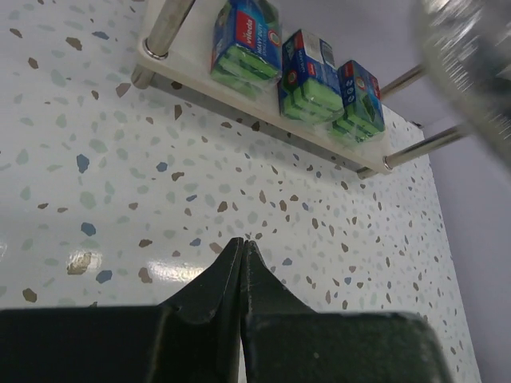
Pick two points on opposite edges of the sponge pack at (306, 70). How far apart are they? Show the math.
Actual size ≈ 13.4 cm
Edge pixels: (300, 29), (314, 123)
Apparent size = √((314 − 300)² + (123 − 29)²) = 95 px
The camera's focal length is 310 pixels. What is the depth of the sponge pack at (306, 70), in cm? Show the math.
Distance = focal length × actual size / apparent size = 310 × 13.4 / 95 = 43.7 cm
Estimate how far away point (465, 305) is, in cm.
75.4
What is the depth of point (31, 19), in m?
0.351
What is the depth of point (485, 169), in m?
0.802
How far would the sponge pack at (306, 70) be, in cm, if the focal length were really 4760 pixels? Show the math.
Distance = focal length × actual size / apparent size = 4760 × 13.4 / 95 = 671.4 cm
